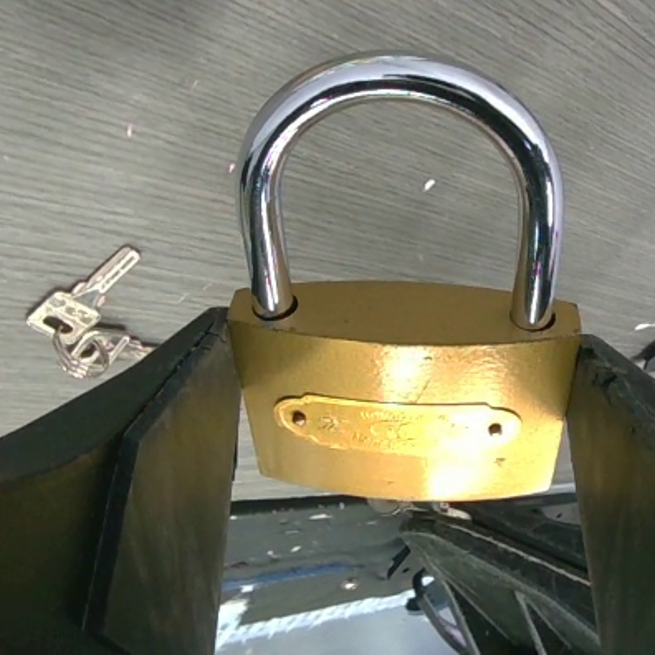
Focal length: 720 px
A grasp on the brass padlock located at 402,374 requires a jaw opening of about 5.7 centimetres.
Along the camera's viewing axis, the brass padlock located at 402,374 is 13.3 centimetres out.
